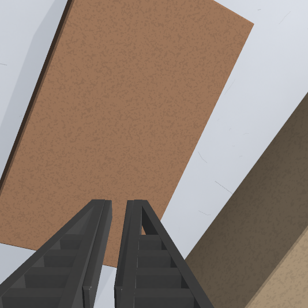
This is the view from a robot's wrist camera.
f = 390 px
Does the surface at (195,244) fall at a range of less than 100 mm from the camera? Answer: no
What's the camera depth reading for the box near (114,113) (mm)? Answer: about 172 mm
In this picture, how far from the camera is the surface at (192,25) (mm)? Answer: about 169 mm
